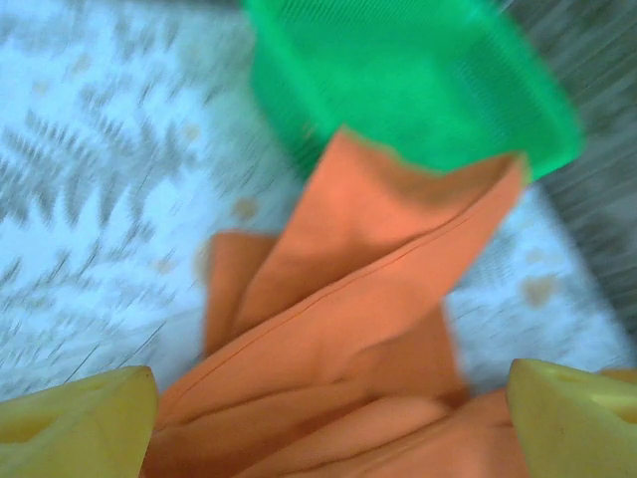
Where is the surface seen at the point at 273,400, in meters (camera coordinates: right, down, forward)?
(-0.029, 0.096, 0.231)

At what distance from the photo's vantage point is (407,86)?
506 millimetres

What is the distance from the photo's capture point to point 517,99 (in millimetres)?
504

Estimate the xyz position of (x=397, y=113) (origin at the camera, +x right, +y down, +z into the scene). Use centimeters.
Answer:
(9.2, -15.4, 47.2)

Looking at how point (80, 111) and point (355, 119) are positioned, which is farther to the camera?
point (355, 119)

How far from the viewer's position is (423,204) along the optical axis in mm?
275

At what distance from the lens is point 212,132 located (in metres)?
0.338

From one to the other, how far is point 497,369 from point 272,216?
266mm

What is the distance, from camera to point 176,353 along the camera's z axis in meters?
0.253

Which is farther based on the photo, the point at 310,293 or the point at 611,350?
the point at 611,350

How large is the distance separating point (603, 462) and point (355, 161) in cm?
21.4

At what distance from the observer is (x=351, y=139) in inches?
10.35

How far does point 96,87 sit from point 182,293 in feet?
0.594

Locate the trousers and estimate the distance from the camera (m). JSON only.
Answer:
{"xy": [368, 299], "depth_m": 0.264}

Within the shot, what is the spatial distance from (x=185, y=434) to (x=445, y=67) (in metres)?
0.572

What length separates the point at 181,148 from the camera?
317 mm

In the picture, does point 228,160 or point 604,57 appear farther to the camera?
point 604,57

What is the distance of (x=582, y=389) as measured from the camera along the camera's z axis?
7.3cm
